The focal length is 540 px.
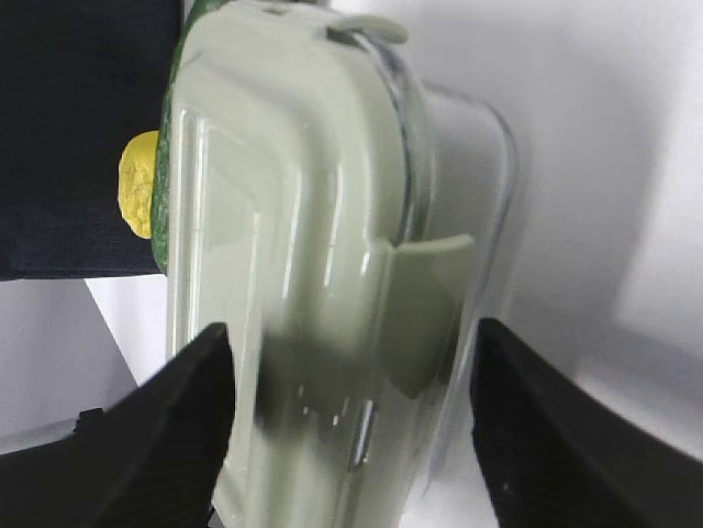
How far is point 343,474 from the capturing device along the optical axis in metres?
0.11

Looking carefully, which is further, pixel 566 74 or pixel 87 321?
pixel 87 321

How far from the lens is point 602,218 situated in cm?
10.8

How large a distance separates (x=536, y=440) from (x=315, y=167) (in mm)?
56

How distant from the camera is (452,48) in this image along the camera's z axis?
0.444 ft

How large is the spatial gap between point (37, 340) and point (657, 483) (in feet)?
3.16

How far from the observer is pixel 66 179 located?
301 millimetres

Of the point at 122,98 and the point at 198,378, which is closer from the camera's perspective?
the point at 198,378

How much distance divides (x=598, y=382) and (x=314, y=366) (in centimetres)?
6.0

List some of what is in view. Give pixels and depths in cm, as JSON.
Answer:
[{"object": "box", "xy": [331, 265], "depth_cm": 9.5}, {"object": "lid clip", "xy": [423, 314], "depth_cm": 9.8}]

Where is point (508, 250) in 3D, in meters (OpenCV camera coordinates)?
(0.037, 0.001, 0.129)

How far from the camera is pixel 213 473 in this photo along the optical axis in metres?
0.10

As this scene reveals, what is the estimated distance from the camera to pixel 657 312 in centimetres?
10.1

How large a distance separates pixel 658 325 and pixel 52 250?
0.32 metres

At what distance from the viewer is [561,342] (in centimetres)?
11.9

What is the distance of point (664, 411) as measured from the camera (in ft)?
0.34

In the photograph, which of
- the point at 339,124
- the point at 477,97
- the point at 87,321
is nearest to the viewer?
the point at 339,124

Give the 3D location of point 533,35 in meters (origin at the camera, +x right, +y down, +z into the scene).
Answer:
(0.038, -0.044, 0.116)
